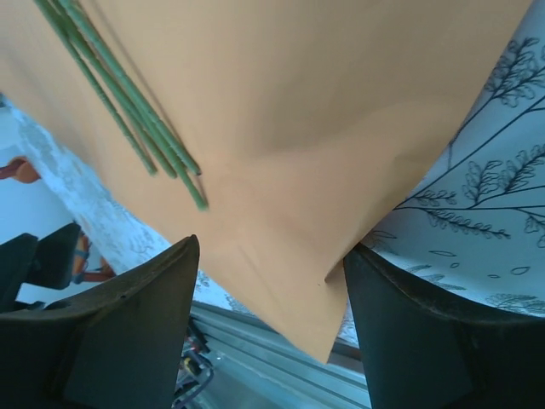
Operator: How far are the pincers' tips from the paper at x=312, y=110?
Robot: Approximately 2.4 in.
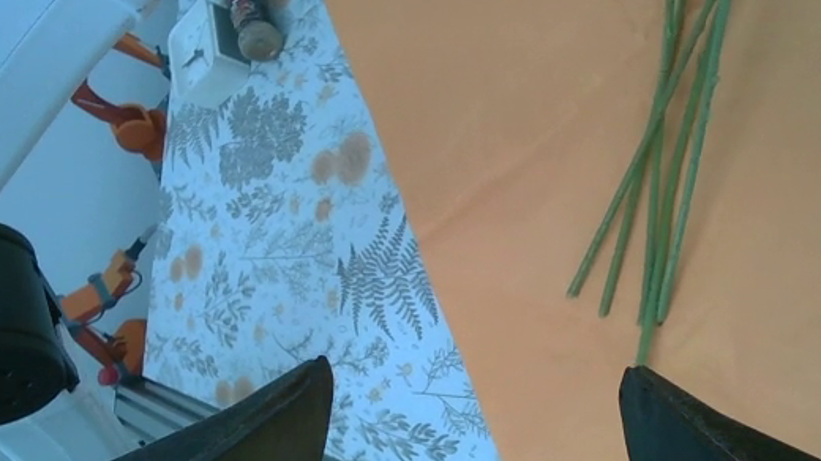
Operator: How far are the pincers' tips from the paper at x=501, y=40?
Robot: Approximately 13.6 in.
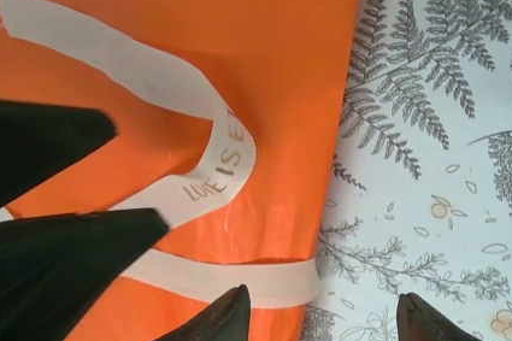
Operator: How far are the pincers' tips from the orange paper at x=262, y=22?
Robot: Approximately 4.9 in.
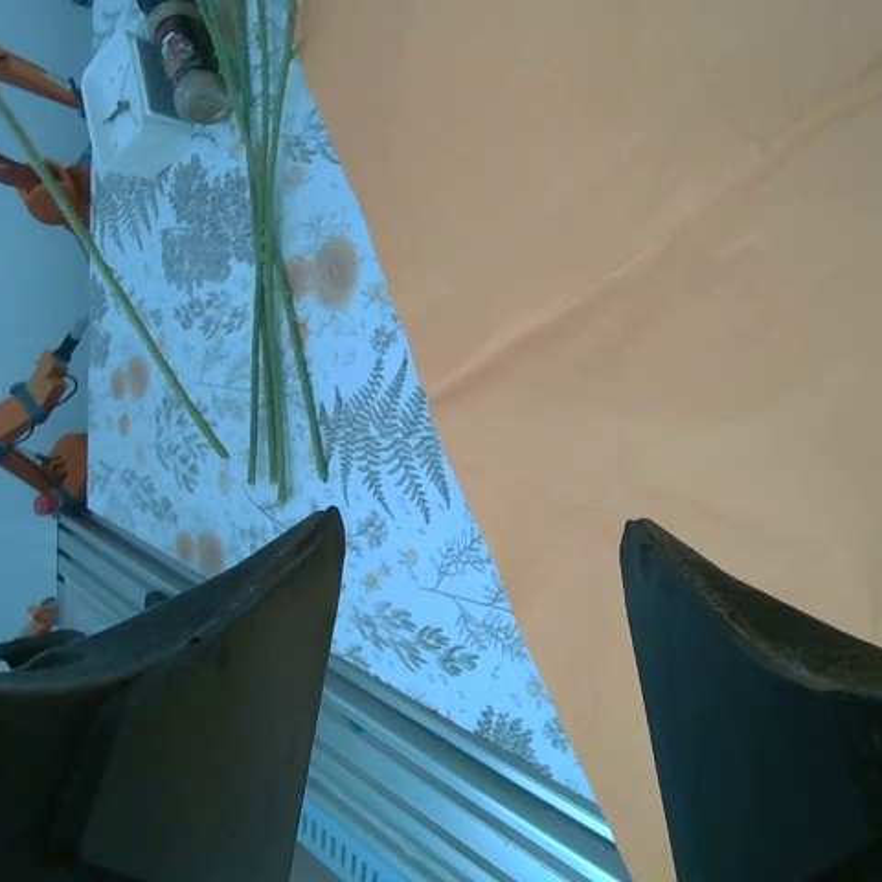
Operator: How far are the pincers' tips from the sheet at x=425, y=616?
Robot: Approximately 11.8 in.
